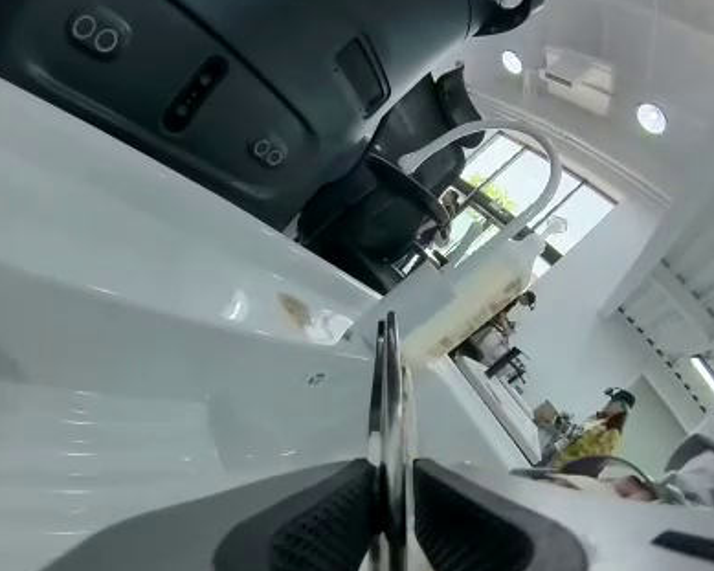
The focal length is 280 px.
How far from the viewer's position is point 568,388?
3.218m

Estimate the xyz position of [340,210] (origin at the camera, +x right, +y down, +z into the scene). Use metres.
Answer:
(-0.039, -0.174, 0.640)

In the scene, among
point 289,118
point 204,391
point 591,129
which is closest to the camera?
point 204,391

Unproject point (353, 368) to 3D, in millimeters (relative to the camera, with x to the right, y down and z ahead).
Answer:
(-5, 83, 271)

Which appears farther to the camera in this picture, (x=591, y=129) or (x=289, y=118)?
(x=591, y=129)

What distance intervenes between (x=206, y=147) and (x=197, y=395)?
268 mm

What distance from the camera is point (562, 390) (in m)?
3.255

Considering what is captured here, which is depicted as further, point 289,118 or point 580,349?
point 580,349

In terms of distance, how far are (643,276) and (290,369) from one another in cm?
363.3

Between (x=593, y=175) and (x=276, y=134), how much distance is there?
605.6cm

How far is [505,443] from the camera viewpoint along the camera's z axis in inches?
15.29

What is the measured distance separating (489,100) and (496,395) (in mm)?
6963

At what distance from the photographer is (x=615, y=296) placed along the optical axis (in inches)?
112.75

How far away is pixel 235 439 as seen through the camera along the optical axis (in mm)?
211

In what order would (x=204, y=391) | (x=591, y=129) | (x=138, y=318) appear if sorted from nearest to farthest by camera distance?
1. (x=138, y=318)
2. (x=204, y=391)
3. (x=591, y=129)

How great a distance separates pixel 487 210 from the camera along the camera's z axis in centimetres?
545.3

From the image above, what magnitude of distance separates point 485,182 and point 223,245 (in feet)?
21.535

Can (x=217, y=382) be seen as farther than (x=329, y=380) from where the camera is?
No

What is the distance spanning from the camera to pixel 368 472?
0.083m

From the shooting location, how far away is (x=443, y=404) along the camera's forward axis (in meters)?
0.418

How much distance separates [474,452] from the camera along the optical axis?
14.38 inches

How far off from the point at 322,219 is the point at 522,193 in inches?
232.17

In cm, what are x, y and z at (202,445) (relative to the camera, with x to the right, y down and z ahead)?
(-9.9, 9.5, 14.5)
